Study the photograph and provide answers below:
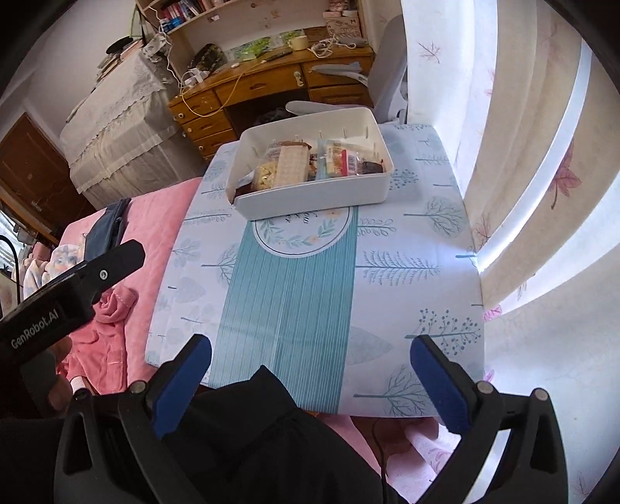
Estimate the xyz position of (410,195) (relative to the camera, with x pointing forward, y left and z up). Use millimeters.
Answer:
(431, -198, 143)

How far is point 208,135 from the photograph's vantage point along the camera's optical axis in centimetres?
122.8

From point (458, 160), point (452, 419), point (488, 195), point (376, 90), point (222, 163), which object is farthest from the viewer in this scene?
point (376, 90)

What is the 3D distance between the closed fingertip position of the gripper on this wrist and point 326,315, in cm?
24.7

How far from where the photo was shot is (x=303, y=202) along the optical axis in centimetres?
42.8

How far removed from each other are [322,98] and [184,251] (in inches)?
40.49

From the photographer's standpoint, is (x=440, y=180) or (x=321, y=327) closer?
(x=321, y=327)

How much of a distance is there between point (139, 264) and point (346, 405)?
32.1 cm

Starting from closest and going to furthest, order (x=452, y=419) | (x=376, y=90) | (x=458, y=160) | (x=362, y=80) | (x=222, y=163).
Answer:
(x=452, y=419) → (x=458, y=160) → (x=222, y=163) → (x=376, y=90) → (x=362, y=80)

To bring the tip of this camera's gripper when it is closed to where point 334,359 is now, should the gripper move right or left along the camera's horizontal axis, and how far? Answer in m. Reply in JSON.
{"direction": "right", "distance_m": 0.034}

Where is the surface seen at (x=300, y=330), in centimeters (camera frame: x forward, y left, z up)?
(37.0, 1.7, -10.2)

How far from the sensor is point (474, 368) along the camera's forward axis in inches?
11.06

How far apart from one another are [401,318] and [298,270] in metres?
0.19

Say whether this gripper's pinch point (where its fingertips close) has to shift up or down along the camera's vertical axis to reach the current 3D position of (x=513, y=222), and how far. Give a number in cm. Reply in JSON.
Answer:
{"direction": "up", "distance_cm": 9.7}

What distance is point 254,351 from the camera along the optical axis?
0.37 metres

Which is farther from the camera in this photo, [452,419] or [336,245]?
[336,245]

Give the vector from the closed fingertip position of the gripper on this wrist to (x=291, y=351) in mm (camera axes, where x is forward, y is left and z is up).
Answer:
(229, 32, -98)

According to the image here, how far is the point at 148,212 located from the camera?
2.695ft

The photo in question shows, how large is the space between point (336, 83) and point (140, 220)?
111.1 centimetres

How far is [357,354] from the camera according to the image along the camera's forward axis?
1.103 ft

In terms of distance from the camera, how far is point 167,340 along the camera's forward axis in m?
0.41

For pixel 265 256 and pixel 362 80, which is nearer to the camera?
pixel 265 256

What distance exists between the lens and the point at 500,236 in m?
0.27

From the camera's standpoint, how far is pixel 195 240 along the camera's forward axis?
1.650ft

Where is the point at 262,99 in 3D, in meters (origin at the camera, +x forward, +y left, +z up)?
(1.392, 0.353, 1.220)

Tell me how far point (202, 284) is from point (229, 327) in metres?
0.12

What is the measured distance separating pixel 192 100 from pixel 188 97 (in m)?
0.03
